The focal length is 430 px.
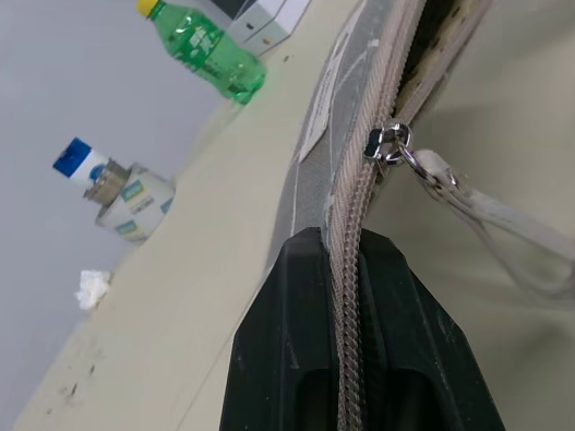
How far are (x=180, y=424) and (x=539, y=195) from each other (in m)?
0.213

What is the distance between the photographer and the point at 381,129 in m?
0.079

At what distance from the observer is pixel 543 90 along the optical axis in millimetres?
154

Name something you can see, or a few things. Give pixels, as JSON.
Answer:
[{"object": "pull cord", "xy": [512, 241]}]

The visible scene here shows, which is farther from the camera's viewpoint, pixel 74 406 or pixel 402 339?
pixel 74 406

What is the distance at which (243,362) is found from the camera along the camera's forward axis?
0.203 ft

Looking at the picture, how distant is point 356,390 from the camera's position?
65 millimetres

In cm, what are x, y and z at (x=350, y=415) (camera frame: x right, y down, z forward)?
(0.9, 3.0, 6.5)

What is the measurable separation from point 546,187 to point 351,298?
93 mm

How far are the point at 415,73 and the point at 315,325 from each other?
60 mm

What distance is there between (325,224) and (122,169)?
0.472m

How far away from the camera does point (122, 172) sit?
19.67 inches

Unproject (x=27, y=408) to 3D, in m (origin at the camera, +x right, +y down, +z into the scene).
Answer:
(-0.322, 0.240, 0.537)

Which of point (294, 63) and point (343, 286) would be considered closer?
point (343, 286)

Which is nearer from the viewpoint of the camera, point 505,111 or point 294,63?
point 505,111

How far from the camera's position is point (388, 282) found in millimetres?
69

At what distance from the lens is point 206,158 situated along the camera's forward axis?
50.5 centimetres

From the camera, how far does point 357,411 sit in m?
0.065
